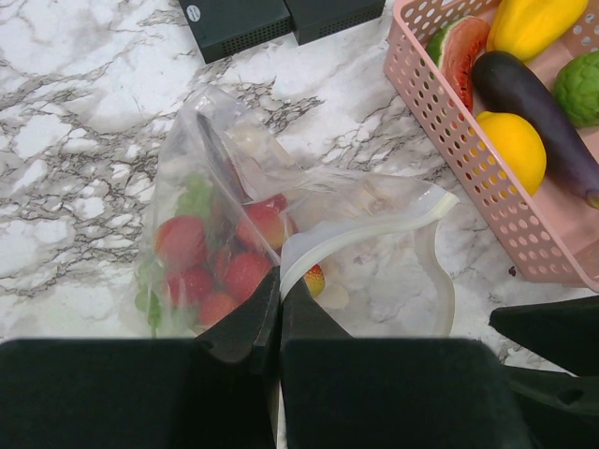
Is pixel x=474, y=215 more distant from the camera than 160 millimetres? Yes.
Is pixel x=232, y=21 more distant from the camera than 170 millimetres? Yes.
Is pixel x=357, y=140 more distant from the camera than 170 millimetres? Yes.
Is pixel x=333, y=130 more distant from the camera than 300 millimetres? Yes.
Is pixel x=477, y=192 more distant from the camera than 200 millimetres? Yes.
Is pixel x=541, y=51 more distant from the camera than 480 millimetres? No.
